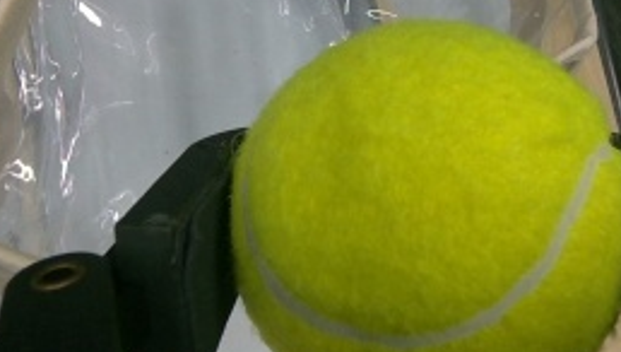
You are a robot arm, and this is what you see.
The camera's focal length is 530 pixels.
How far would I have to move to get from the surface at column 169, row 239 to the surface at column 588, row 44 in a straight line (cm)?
16.9 centimetres.
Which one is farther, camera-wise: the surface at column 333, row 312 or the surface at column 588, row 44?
The surface at column 588, row 44.
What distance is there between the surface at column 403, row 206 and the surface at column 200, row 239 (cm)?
2.8 centimetres.
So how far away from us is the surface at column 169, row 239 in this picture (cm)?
6.9 centimetres.
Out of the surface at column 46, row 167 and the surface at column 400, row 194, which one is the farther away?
The surface at column 46, row 167.
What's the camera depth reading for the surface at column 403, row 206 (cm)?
6.5 centimetres.
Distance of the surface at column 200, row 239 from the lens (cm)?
7.5 centimetres.
